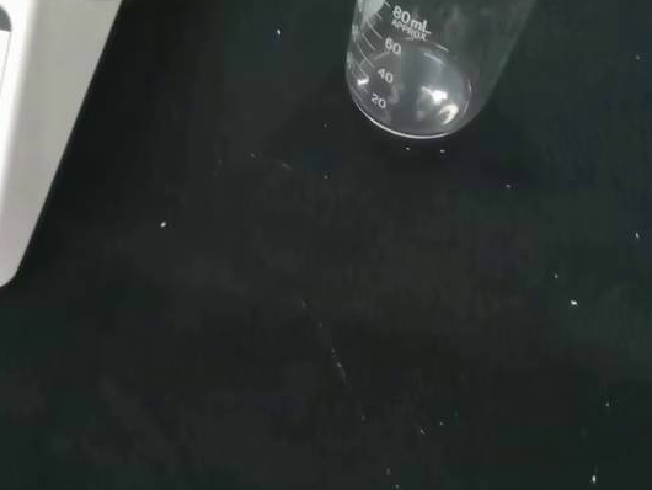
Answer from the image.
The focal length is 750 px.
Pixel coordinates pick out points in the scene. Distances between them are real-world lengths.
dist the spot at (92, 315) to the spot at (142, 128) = 6.6 centimetres
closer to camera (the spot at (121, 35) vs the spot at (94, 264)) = The spot at (94, 264)
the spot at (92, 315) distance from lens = 20.9 centimetres
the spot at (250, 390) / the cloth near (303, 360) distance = 1.7 centimetres
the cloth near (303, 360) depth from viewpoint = 21.1 centimetres
